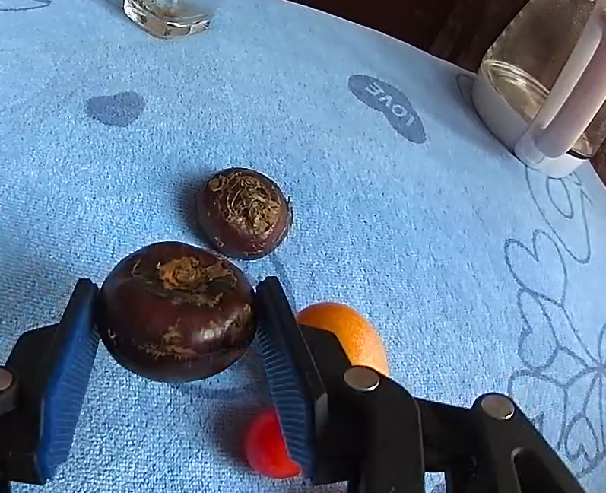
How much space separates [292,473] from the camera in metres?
0.137

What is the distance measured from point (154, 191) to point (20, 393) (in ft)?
0.453

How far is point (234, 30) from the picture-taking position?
0.330m

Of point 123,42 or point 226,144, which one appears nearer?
point 226,144

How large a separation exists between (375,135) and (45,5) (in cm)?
24.7

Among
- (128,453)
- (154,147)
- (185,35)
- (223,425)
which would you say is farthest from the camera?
(185,35)

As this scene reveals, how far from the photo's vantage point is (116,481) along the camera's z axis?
121 mm

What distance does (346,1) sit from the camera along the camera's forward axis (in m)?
1.759

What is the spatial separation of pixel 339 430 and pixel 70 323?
59mm

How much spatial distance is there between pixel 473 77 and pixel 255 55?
11.04 inches

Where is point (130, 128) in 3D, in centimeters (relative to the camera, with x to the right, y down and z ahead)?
(-8.3, -5.7, 21.1)

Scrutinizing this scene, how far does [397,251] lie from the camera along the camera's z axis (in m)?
0.241

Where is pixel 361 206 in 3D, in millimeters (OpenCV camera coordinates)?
(32, -21, 252)

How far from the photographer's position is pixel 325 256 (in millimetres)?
218

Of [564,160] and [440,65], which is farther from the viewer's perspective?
[440,65]

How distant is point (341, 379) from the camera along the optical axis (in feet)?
0.285

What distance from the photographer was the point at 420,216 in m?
0.268

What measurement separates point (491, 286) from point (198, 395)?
0.590 ft

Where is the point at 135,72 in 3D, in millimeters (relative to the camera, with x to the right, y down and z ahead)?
(-95, -101, 245)

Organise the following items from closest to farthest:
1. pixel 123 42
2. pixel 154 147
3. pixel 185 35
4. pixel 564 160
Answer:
pixel 154 147 < pixel 123 42 < pixel 185 35 < pixel 564 160

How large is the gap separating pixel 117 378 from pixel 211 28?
275 millimetres

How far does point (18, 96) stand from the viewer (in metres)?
0.191

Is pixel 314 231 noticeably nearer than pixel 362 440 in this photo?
No
